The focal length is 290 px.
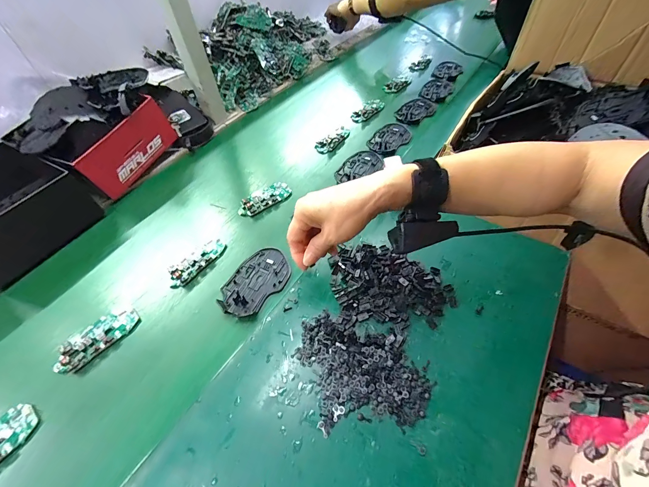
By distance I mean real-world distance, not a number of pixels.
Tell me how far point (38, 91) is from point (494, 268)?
0.911 m

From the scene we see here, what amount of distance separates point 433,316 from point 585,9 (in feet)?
2.278

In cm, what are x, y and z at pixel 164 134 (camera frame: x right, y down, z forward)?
(-31.8, -21.7, 58.3)

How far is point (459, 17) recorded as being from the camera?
4.208 ft

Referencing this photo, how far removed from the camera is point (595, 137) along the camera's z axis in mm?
441

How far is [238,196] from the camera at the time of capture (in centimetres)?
53.1

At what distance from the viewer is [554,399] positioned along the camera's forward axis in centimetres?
37.5

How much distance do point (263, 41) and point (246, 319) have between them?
2.511 ft

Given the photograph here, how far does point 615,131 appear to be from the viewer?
1.401 ft

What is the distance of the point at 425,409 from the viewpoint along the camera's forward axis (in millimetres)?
303

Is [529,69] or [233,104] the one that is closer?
[529,69]

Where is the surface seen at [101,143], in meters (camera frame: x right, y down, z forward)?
(-0.372, -0.166, 0.487)

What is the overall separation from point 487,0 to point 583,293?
121.7 cm

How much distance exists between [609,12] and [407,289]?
0.639m

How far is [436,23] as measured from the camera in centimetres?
133.4

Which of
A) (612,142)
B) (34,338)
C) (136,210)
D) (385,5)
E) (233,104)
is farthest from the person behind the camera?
(385,5)

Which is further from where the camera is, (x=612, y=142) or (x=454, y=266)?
(x=454, y=266)

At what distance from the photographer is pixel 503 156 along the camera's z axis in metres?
0.291

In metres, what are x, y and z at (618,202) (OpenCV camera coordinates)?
(0.256, -0.036, 0.255)

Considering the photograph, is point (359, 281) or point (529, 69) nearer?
point (359, 281)

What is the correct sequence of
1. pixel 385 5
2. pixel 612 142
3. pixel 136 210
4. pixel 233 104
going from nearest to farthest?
pixel 612 142 < pixel 136 210 < pixel 233 104 < pixel 385 5

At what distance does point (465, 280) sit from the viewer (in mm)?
396

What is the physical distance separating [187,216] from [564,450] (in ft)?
1.945
